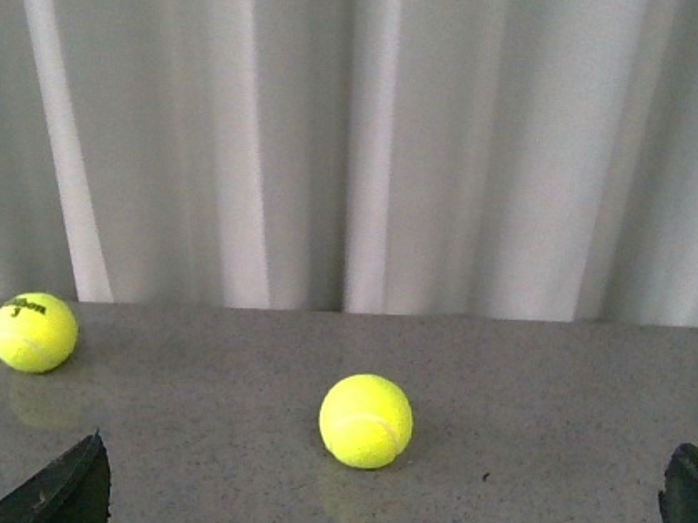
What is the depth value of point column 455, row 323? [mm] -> 685 millimetres from the camera.
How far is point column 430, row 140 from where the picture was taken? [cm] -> Around 61.4 centimetres.
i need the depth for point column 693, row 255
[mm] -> Point column 693, row 255 sits about 672 millimetres away.
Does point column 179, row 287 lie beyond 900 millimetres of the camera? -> No
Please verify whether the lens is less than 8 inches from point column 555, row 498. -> No
